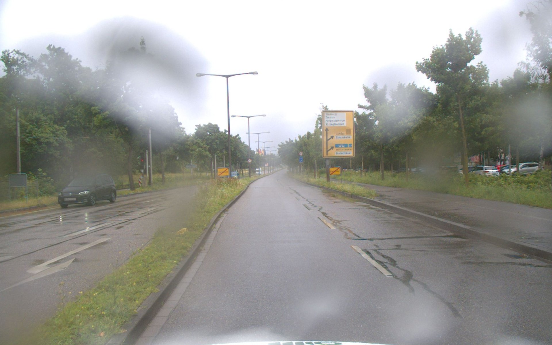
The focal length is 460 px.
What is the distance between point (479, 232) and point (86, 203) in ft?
69.0

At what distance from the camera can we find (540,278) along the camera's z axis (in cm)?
663

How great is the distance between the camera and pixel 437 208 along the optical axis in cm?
1599

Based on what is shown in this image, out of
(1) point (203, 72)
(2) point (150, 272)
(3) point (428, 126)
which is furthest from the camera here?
(1) point (203, 72)

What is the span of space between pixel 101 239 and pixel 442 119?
750 inches

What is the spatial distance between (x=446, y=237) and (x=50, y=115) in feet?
212

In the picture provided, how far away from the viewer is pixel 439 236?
10756 millimetres

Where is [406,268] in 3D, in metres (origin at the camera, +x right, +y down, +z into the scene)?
(1.96, 1.47, 7.23)

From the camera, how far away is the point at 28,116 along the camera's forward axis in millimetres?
59533

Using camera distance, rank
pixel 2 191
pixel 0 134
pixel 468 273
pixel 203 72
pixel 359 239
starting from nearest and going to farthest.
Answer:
pixel 468 273
pixel 359 239
pixel 2 191
pixel 203 72
pixel 0 134

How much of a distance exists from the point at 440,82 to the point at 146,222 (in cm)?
1679

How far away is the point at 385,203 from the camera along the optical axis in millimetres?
19998

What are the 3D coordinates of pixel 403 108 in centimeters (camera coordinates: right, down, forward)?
(942, -446, 3550)

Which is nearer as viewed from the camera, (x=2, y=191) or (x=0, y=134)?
(x=2, y=191)

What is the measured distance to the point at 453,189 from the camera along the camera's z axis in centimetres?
2386

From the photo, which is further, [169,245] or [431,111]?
[431,111]

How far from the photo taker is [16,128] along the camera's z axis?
5627 centimetres

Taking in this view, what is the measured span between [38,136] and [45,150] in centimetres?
182

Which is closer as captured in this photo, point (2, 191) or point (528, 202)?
point (528, 202)

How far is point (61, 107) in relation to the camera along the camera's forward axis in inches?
2577

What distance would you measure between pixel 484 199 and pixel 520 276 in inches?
489

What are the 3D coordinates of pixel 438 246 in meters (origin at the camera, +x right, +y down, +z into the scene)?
(3.18, 1.47, 9.32)

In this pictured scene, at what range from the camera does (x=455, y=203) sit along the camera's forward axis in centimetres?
1720
